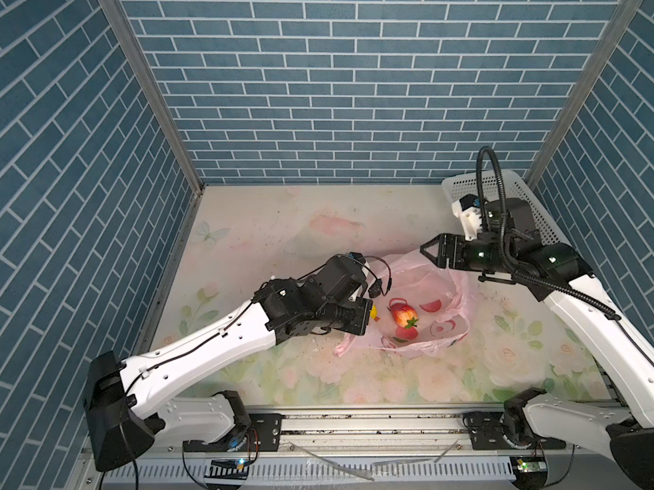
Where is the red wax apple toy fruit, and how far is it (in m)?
(404, 316), 0.882 m
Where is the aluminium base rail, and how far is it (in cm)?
(378, 431), 76.5 cm
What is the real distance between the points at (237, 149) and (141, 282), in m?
0.495
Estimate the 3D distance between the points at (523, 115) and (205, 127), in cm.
98.9
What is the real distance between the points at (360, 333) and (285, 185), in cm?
78.8
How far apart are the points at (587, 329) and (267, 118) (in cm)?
94.8
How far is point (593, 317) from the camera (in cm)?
45.3
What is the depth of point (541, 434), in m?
0.625
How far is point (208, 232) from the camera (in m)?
1.107
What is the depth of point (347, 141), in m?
1.137
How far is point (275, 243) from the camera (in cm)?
108.7
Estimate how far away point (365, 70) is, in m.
0.950
